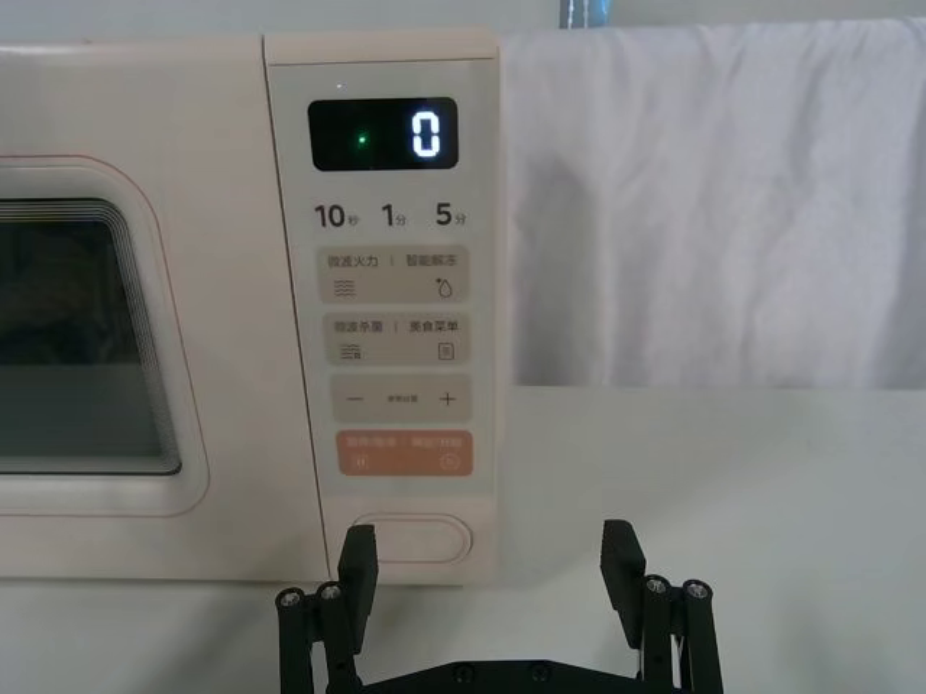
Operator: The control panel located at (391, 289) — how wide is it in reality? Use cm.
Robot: That'd be about 7.9 centimetres.
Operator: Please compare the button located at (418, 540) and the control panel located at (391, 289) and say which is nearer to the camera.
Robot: The control panel, I think.
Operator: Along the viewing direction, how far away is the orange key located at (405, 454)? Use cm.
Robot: Its depth is about 24.6 centimetres.
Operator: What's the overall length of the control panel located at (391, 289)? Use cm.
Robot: Best guess, 23.0 centimetres.
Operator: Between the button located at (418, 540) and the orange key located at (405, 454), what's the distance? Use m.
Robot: Roughly 0.046 metres in a straight line.
